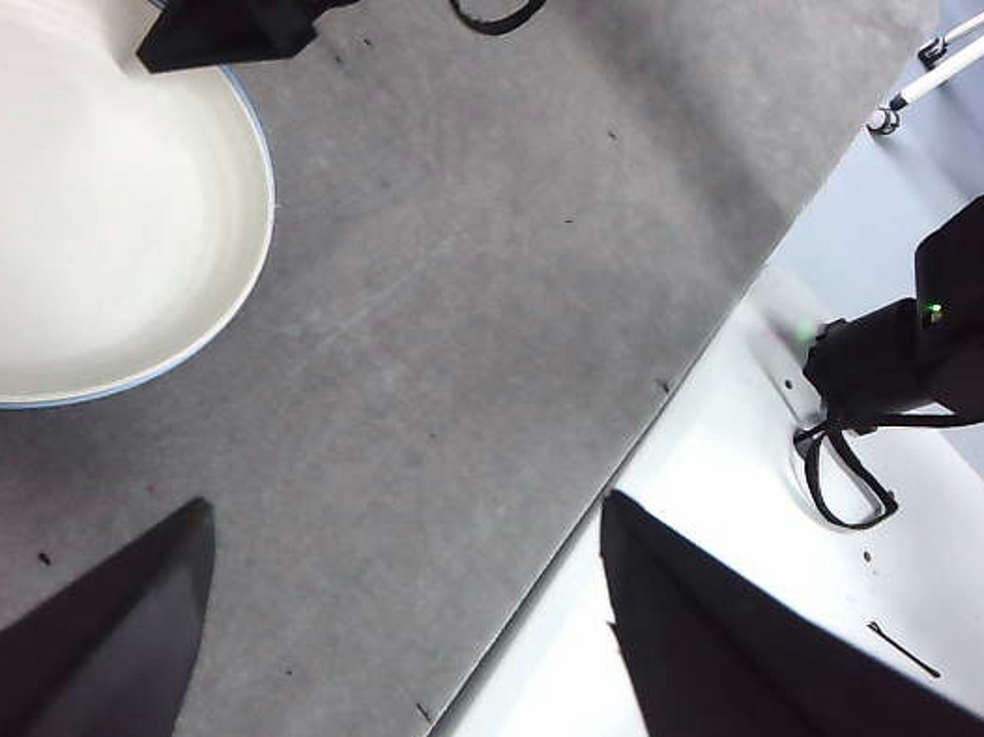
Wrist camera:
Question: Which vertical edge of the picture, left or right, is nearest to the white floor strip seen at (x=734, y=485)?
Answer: Right

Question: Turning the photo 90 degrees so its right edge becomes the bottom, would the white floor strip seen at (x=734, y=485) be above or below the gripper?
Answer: Below

